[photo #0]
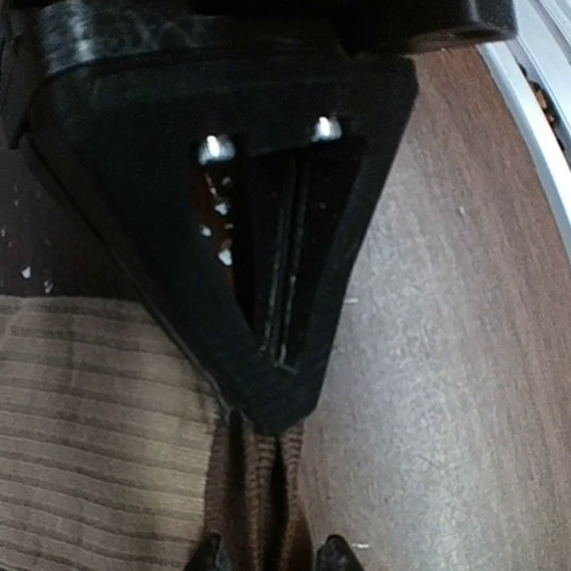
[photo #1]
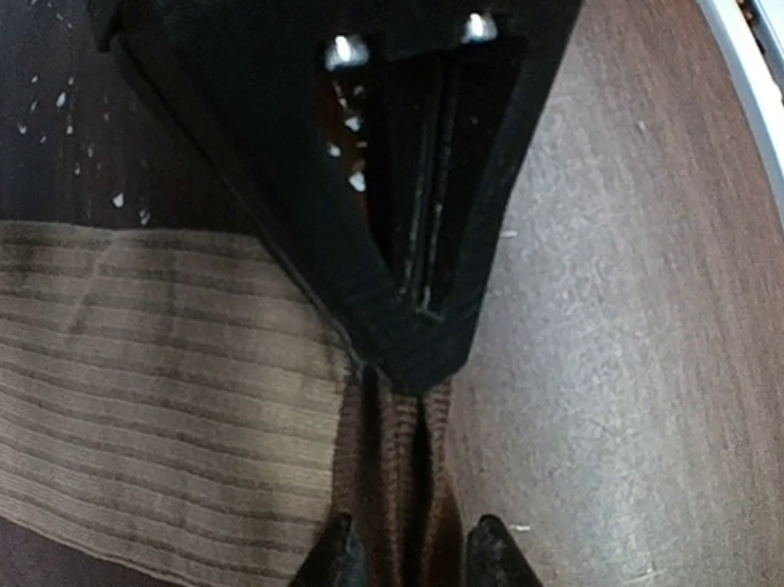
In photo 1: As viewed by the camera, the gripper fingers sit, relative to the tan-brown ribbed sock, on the right.
